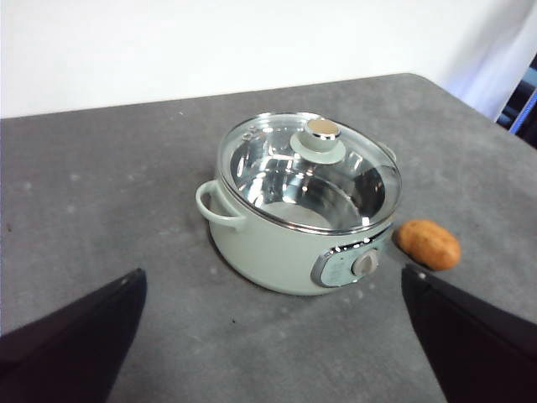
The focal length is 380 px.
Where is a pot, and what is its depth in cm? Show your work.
Pixel: (285, 244)
Edge pixels: (216, 171), (387, 239)
Apparent size = sqrt((387 - 216)^2 + (239 - 171)^2) = 184 px
Physical size: about 21.8 cm
Distance from the camera = focal length * physical size / apparent size = 380 * 21.8 / 184 = 45.0 cm
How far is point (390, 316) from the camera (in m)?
0.506
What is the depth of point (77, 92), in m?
0.704
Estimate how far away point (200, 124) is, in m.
0.751
